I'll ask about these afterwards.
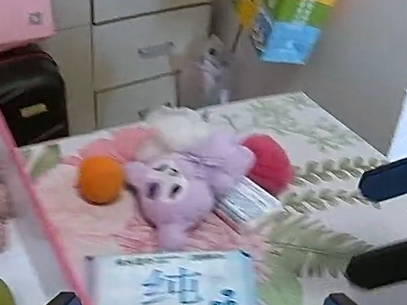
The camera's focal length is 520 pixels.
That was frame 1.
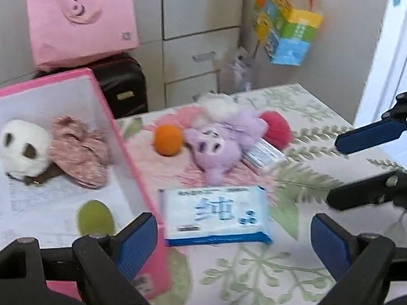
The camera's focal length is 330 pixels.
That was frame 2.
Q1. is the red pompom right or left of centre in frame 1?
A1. Right

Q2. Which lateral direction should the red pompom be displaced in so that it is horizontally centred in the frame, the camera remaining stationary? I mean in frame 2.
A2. Left

